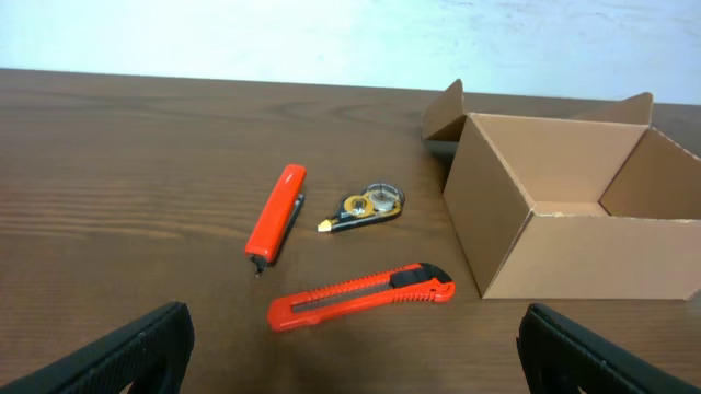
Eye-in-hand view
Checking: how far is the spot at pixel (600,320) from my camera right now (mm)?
It's about 286 millimetres away.
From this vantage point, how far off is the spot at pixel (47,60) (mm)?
Roughly 532 millimetres from the viewpoint.
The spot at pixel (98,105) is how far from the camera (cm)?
About 47.1 centimetres.
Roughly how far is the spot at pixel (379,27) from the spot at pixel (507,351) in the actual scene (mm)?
Just about 475 millimetres.
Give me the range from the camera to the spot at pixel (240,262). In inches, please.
Roughly 11.6 inches.
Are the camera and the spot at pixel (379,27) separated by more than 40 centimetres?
yes
